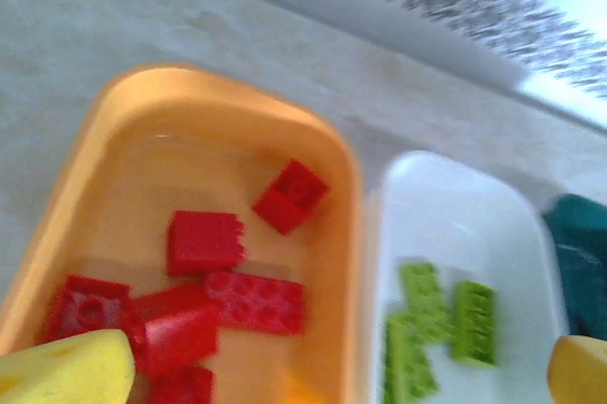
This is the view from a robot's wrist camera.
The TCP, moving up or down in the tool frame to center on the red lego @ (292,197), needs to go 4.9 centimeters down.
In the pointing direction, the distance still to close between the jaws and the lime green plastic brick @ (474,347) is 17.3 centimeters.
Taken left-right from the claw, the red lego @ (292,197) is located 3.1 centimeters left.
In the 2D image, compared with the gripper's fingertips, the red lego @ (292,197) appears higher.
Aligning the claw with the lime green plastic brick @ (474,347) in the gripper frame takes 10.4 centimeters right and 17.1 centimeters down.
